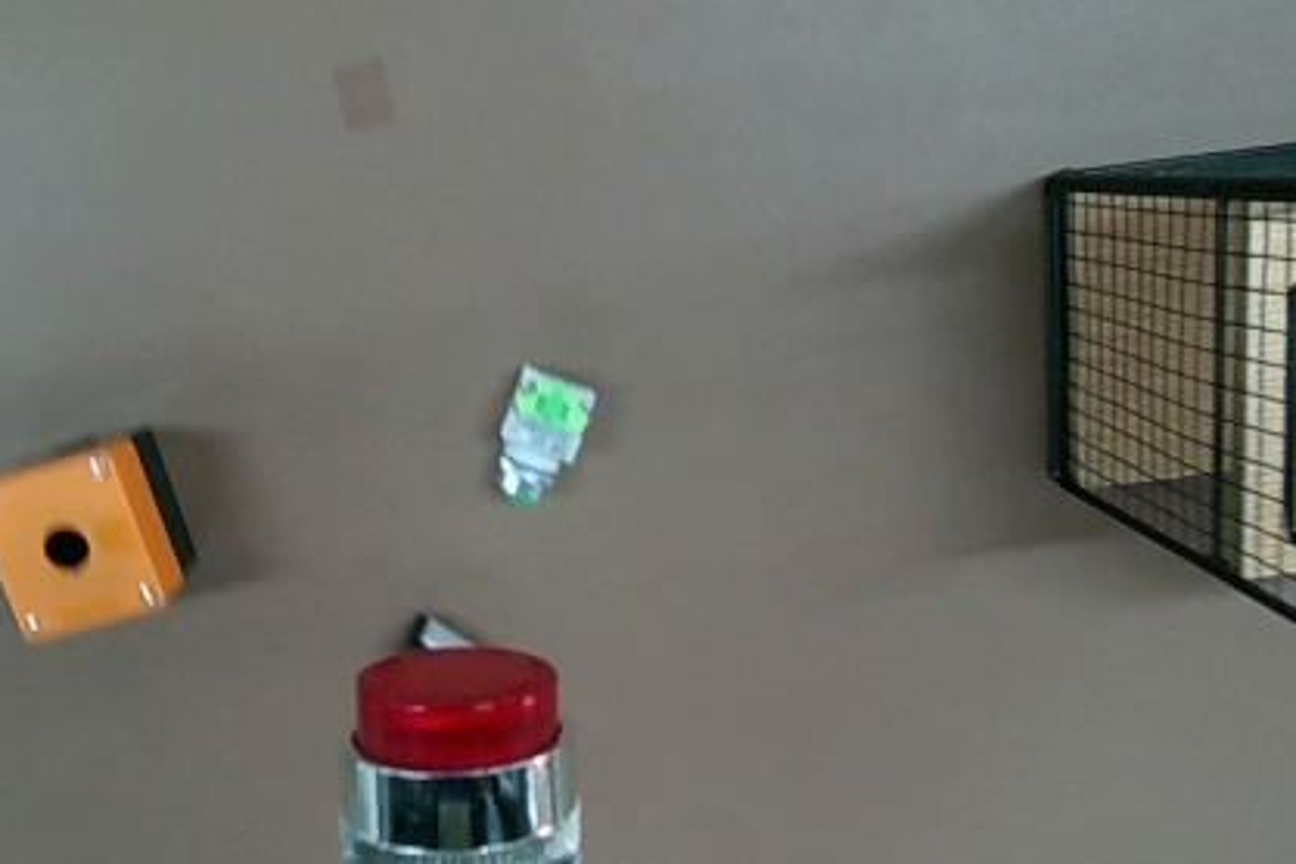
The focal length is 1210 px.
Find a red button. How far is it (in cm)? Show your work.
Position in the image: (458, 713)
Edge pixels: (358, 710), (554, 710)
Size in the image = 554 - 358 = 196 px
True size ≈ 2.2 cm
Distance from the camera = focal length * true size / size in the image = 1210 * 2.2 / 196 = 13.6 cm
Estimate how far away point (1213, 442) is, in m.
0.47
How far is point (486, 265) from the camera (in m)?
0.59
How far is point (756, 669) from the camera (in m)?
0.65
